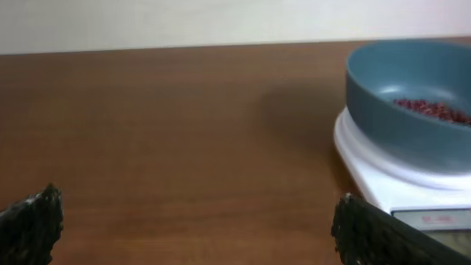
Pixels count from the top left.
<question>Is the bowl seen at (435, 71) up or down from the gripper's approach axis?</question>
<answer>down</answer>
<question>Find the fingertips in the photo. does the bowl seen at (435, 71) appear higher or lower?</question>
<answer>higher</answer>
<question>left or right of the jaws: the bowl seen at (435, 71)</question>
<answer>right</answer>
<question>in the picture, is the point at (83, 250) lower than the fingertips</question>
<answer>yes</answer>
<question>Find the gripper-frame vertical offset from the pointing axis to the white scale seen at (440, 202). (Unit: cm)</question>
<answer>down: 10.9</answer>
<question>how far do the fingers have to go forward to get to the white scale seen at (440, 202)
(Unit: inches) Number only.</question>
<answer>4.4</answer>
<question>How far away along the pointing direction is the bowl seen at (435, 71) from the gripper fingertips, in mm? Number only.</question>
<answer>241</answer>
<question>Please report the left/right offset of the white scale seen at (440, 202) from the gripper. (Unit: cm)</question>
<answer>right: 19.9</answer>
